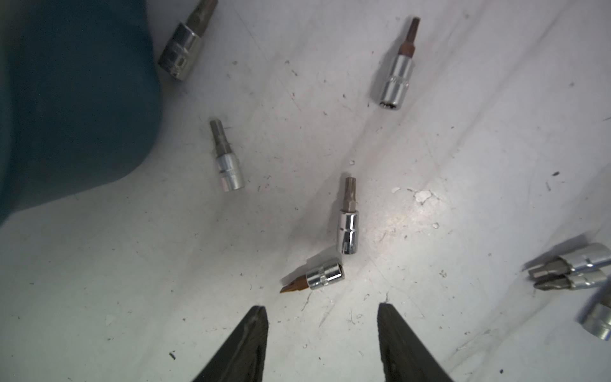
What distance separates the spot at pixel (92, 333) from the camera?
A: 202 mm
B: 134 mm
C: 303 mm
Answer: B
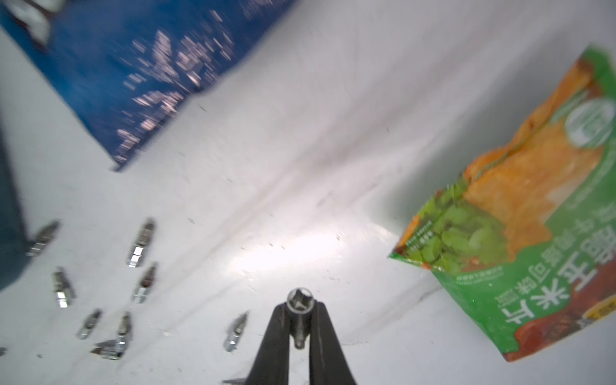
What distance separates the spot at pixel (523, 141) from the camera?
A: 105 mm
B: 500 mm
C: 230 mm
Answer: A
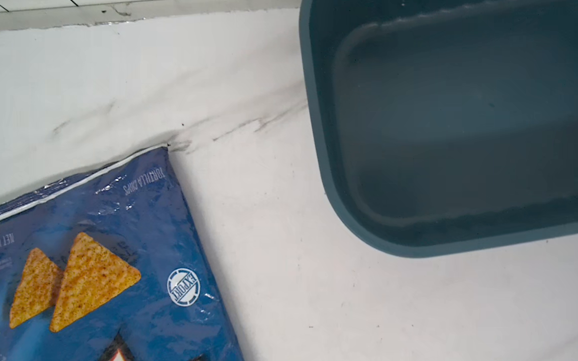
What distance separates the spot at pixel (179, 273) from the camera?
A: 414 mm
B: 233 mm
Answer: B
